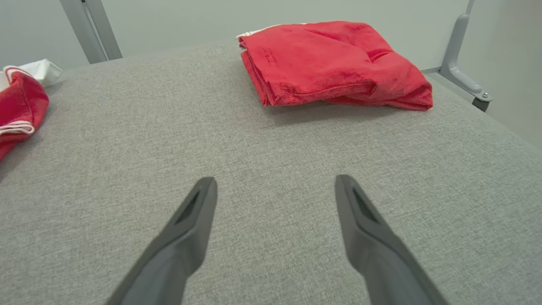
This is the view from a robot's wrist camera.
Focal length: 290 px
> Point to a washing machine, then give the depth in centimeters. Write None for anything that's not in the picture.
None
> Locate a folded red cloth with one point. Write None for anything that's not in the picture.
331,60
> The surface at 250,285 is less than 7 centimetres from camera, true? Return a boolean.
False
